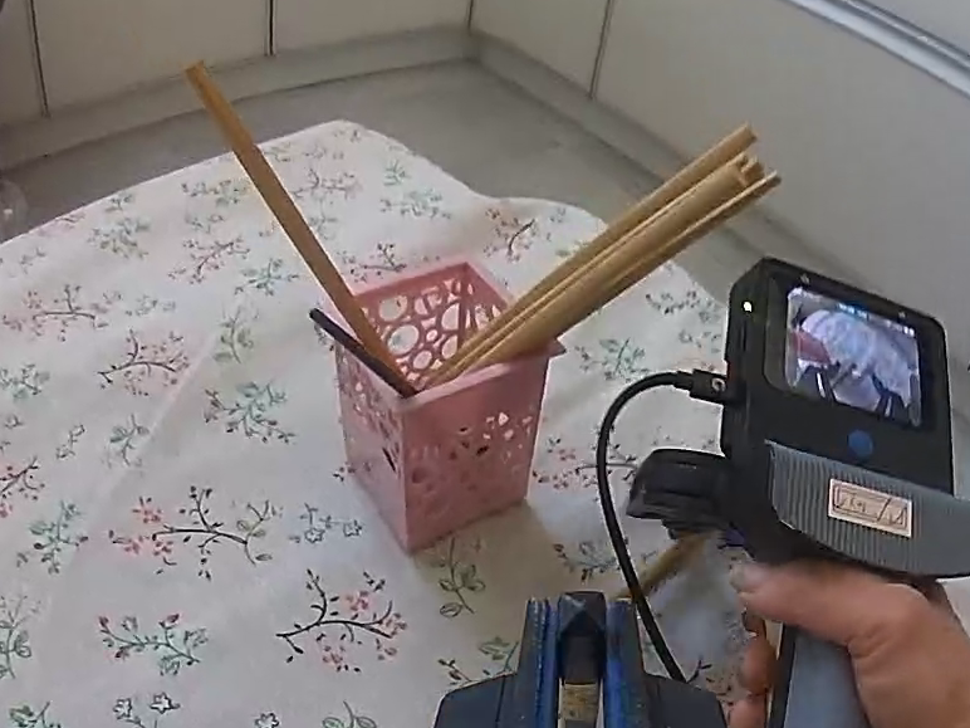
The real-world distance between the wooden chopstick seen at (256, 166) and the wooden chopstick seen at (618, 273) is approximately 13.6cm.
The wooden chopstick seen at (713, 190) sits 24.5cm from the camera.
